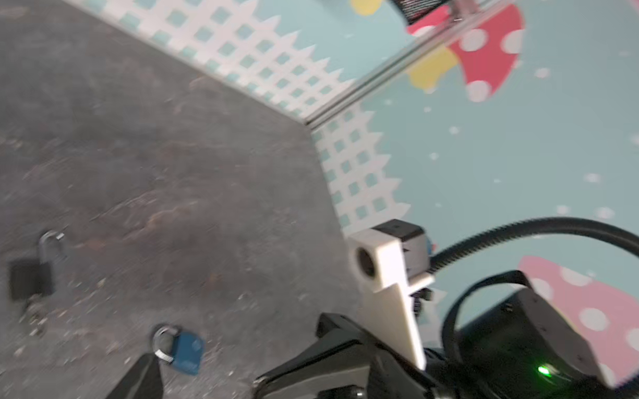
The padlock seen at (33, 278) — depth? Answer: Close to 28.3 centimetres.
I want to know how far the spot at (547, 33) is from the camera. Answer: That's 73.0 centimetres.
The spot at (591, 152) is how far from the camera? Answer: Roughly 67.9 centimetres from the viewpoint.
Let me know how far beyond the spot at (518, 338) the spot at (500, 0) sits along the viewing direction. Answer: Roughly 50.4 centimetres farther from the camera.
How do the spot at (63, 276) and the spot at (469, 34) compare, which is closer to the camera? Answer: The closer one is the spot at (63, 276).
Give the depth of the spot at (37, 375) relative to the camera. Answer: Around 27.2 centimetres.
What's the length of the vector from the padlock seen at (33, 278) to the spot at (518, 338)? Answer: Straight line: 38.9 centimetres.
